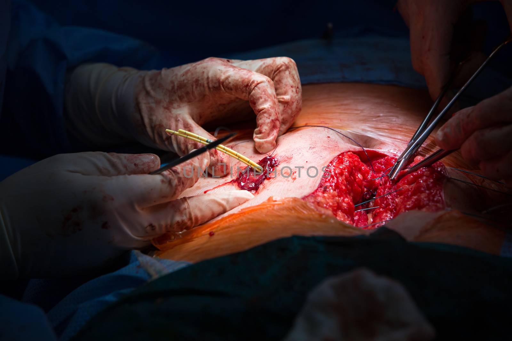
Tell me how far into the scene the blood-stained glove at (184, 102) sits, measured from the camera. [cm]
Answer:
That's 35.4 cm.
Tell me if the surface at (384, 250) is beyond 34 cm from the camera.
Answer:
No
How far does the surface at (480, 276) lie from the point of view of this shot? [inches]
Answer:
I'd say 7.5 in.
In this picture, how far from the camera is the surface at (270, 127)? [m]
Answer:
That's 0.323 m.
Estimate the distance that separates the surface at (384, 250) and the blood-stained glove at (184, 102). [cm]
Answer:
About 21.7 cm.
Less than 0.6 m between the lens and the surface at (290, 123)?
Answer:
Yes
